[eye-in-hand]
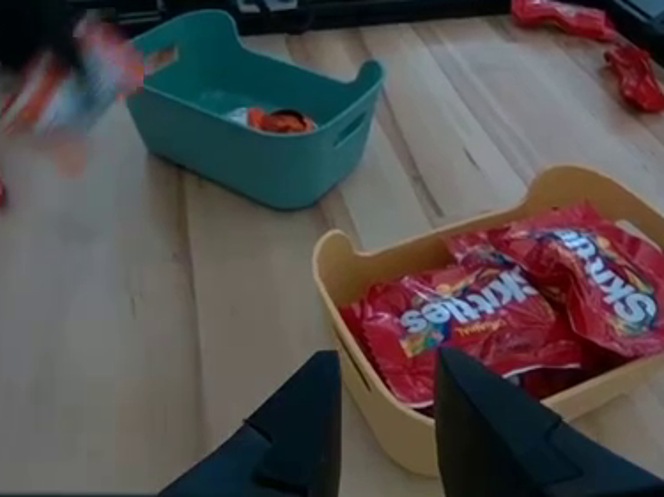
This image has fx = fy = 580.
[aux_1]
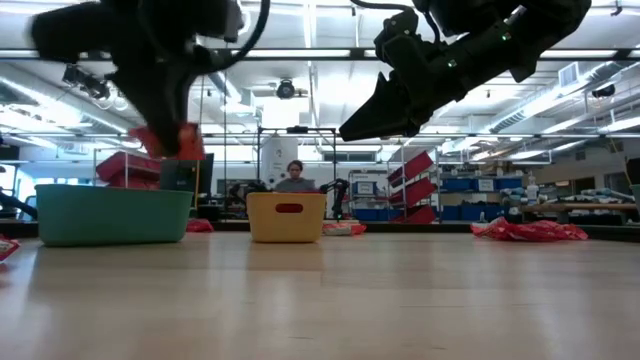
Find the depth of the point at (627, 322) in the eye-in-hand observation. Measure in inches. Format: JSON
{"estimate_in": 8.1}

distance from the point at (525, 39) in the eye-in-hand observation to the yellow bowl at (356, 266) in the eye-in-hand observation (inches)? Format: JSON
{"estimate_in": 14.0}

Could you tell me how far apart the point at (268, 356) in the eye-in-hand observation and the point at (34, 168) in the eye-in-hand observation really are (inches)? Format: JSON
{"estimate_in": 8.4}

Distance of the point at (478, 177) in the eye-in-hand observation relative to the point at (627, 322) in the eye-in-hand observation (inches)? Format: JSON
{"estimate_in": 7.0}

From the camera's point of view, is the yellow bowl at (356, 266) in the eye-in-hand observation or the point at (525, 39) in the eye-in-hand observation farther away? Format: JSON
{"estimate": "point at (525, 39) in the eye-in-hand observation"}

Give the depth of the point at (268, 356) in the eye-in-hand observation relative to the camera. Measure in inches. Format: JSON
{"estimate_in": 10.5}

